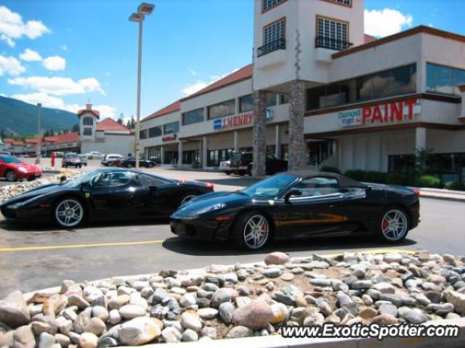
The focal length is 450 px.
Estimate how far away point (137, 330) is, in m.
3.293
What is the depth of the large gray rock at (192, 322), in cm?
360.6
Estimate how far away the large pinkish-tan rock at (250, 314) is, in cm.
364.5
